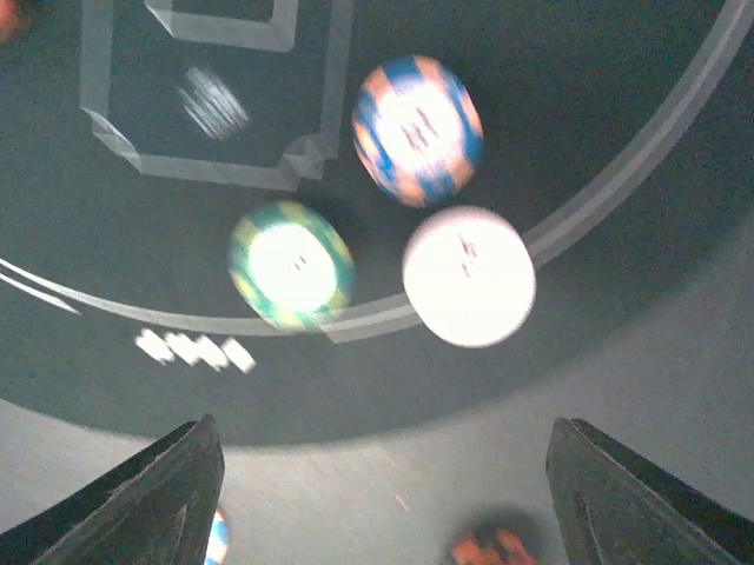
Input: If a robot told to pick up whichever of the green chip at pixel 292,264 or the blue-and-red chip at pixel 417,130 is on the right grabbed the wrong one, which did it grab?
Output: The green chip
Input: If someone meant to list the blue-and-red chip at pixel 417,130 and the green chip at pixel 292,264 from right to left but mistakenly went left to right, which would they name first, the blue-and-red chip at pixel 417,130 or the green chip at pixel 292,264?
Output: The green chip
